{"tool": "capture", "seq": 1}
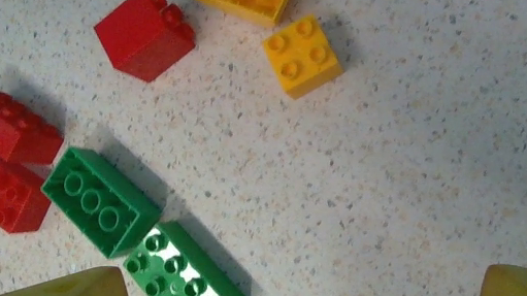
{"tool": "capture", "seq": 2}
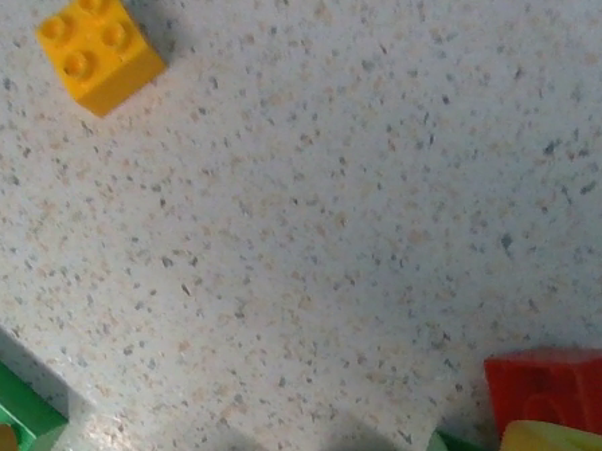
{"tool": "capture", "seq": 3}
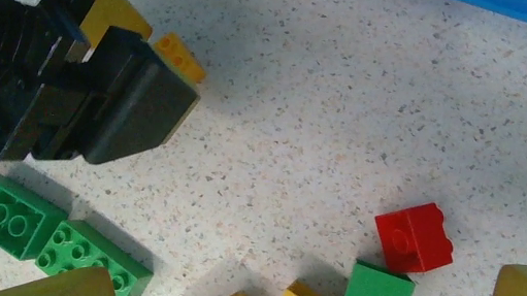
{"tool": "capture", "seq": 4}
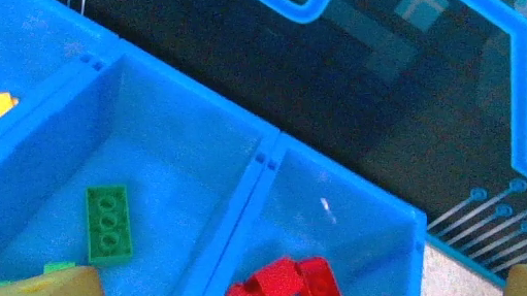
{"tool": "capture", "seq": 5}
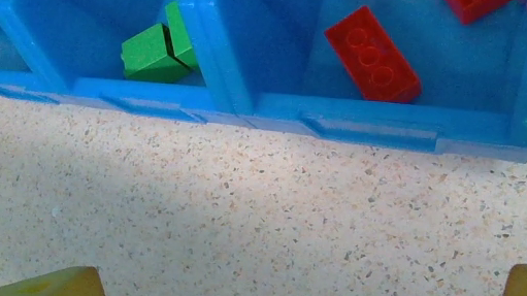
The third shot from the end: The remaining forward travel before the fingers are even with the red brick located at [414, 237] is nine centimetres.
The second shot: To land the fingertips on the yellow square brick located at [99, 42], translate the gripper five centimetres to the left, six centimetres up and twelve centimetres forward.
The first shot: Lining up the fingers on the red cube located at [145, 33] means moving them eight centimetres to the left and three centimetres up.
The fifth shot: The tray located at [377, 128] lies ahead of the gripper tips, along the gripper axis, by twelve centimetres.
